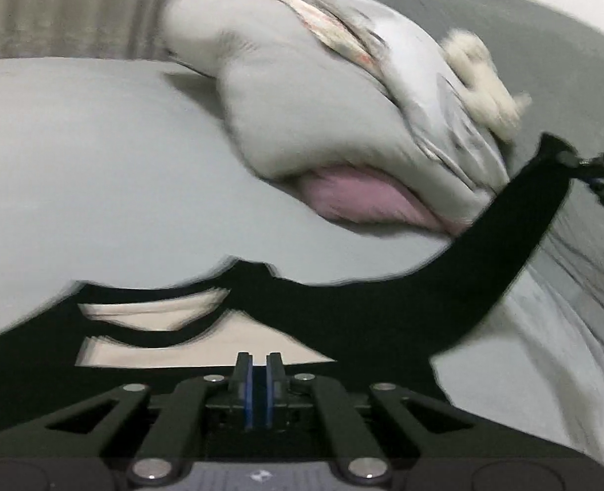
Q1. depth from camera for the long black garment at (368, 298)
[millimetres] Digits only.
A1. 401

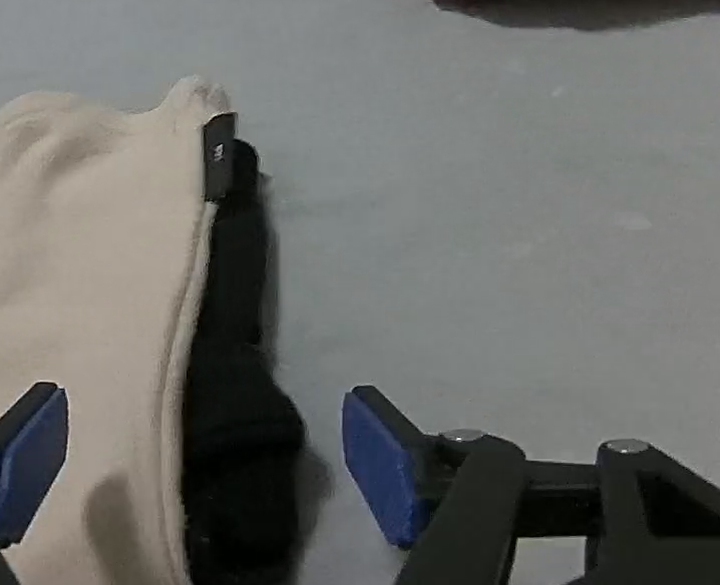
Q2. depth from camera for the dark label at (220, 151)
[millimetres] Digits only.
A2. 270

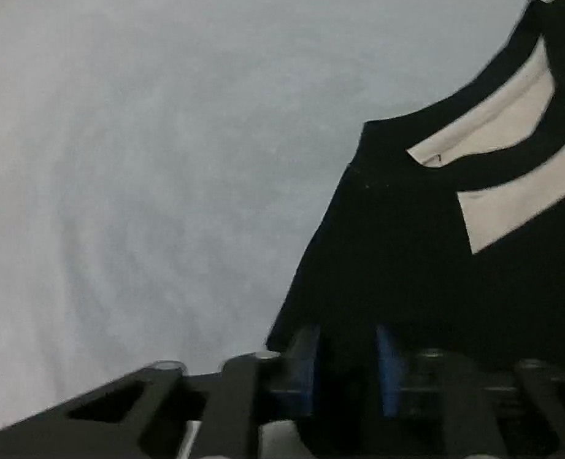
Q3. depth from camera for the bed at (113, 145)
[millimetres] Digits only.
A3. 284

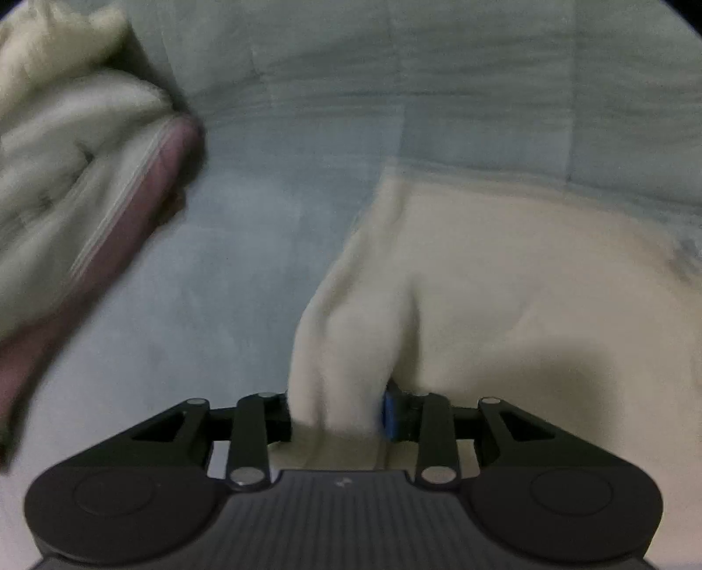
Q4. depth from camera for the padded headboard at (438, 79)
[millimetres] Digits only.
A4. 191

